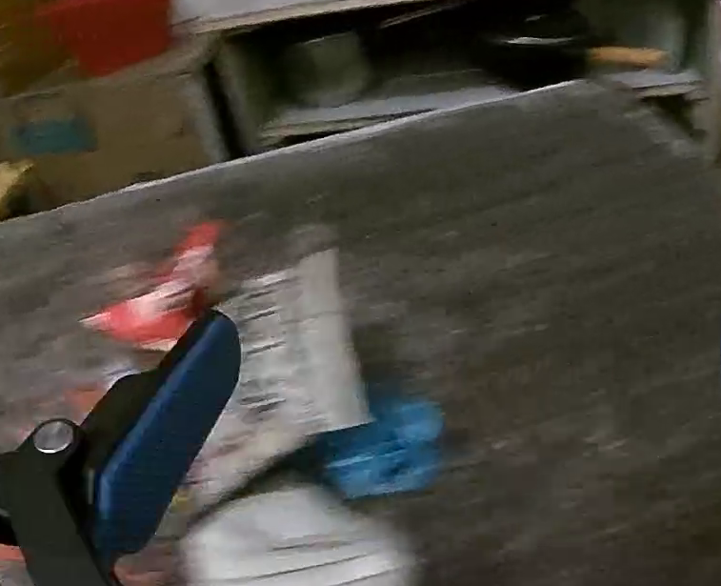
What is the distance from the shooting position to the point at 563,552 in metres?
0.209

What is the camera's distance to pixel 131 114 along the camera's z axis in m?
0.731

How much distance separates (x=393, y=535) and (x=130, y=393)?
0.573 feet

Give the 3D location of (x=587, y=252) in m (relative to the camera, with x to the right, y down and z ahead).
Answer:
(0.133, -0.021, 0.329)

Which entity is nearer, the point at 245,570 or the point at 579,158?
the point at 245,570

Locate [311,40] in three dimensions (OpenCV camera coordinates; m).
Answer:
(-0.085, -0.383, 0.851)

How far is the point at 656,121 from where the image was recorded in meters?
0.414

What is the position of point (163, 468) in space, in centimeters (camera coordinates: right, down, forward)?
(-3.2, 2.9, 8.8)

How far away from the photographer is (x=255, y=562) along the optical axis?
0.214 meters

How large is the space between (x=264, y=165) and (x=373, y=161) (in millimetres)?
94

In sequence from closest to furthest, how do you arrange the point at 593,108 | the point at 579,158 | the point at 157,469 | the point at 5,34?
the point at 157,469 → the point at 579,158 → the point at 593,108 → the point at 5,34

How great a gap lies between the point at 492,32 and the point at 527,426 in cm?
69.4

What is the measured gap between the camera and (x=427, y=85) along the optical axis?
2.979ft

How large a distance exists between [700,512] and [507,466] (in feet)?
0.280

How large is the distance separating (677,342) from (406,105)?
27.23 inches

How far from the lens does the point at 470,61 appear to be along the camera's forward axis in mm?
886

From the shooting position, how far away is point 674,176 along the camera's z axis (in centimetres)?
35.3

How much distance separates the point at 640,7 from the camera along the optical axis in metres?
0.737

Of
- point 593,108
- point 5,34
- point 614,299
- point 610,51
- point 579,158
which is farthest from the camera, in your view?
point 5,34

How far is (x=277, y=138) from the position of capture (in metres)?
0.896

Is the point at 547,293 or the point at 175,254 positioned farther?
the point at 175,254

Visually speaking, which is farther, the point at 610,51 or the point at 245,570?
the point at 610,51

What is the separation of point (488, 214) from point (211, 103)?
55.9 centimetres
